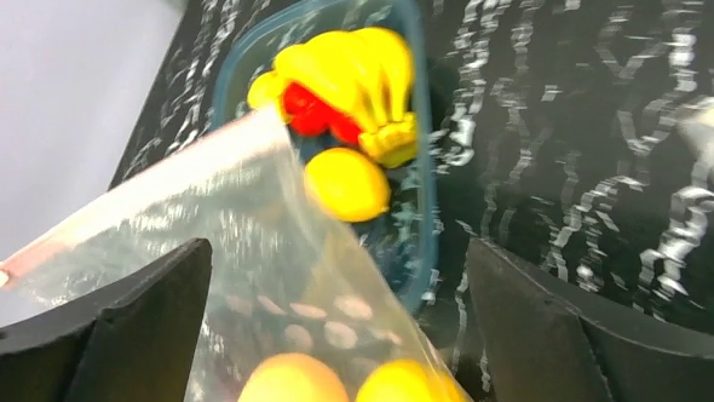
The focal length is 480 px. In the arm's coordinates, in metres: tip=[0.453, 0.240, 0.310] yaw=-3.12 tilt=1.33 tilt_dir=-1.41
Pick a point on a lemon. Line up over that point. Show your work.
Lemon: at (351, 187)
Going straight down, the gripper lands at: (517, 340)
Error right in the image ≈ -0.112 m
Error up in the image ≈ 0.134 m
Image right, in the arm's axes = (cos(yaw), sin(yaw)) = (cos(-3.12), sin(-3.12)) = (-1.000, -0.022)
Image up, in the arm's axes = (-sin(yaw), cos(yaw)) = (0.022, -1.000)
Move = error right · image right + error up · image up = -0.112 · (-1.000, -0.022) + 0.134 · (0.022, -1.000) = (0.115, -0.132) m
Target = tip + move = (0.453, 0.240) + (0.115, -0.132) = (0.568, 0.108) m
Length of the move = √(0.115² + (-0.132)²) = 0.175 m
Lined up already (within 0.02 m)? 0.175 ≥ 0.02, so no
